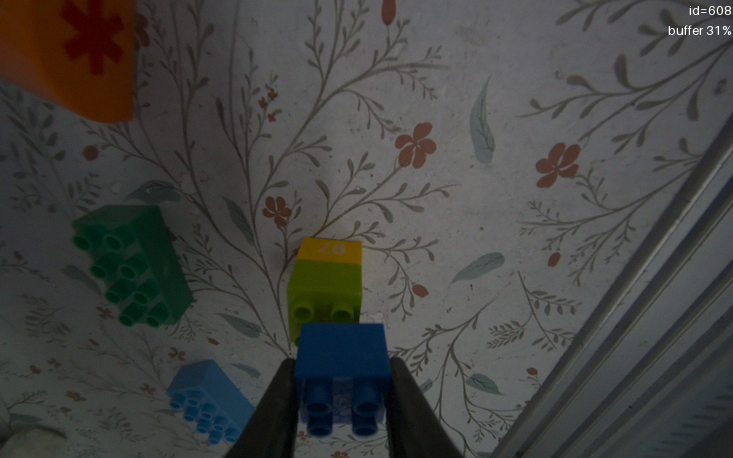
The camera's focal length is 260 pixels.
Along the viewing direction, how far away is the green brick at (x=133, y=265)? 0.123 m
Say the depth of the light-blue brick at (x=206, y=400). 0.184 m
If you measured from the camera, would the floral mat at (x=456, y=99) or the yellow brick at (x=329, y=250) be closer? the floral mat
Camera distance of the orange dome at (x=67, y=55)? 0.083 m
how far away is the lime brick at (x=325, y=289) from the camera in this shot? 0.108 m
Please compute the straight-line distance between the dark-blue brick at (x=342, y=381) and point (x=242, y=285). 0.098 m
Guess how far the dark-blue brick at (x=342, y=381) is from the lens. 0.077 m
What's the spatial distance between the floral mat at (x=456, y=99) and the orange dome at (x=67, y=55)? 0.135 m
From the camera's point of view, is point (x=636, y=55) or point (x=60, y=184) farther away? point (x=60, y=184)
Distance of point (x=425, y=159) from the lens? 0.111 m
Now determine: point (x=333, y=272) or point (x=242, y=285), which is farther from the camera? point (x=242, y=285)
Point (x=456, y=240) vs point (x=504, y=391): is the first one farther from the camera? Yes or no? no
